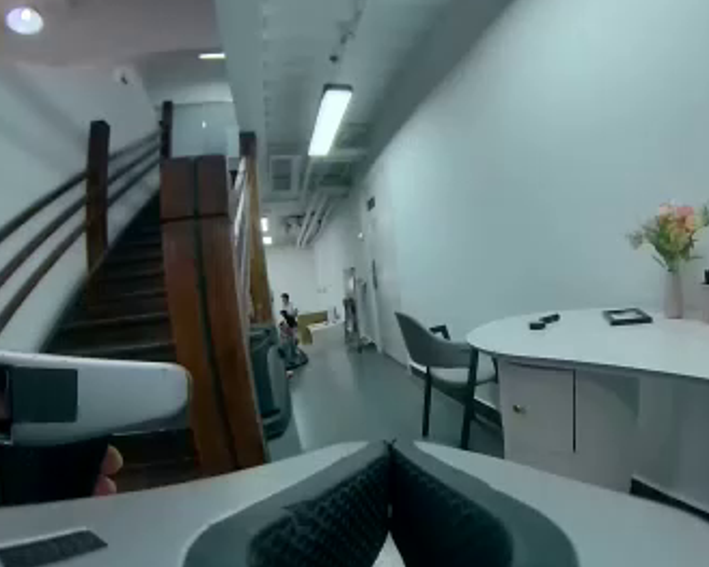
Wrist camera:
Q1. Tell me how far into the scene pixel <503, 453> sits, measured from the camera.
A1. Roughly 60.9in

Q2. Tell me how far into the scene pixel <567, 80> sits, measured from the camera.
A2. Roughly 39.5in

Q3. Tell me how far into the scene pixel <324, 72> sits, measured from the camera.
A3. Roughly 94.8in

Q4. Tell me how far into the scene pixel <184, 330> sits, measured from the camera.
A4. Roughly 29.1in

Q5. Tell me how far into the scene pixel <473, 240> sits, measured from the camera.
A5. Roughly 73.1in

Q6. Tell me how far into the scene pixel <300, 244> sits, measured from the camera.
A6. Roughly 204.1in

